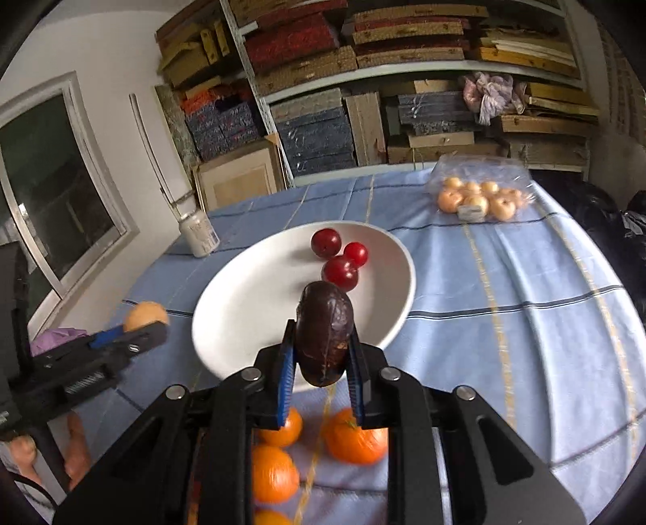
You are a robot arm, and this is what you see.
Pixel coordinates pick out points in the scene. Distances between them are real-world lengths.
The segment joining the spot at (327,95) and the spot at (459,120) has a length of 67cm.
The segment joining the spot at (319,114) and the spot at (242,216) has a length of 87cm.
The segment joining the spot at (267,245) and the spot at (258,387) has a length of 30cm.
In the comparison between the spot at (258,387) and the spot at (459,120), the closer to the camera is the spot at (258,387).
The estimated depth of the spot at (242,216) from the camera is 57cm.
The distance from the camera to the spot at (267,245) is 36cm.
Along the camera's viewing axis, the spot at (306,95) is 107cm out.
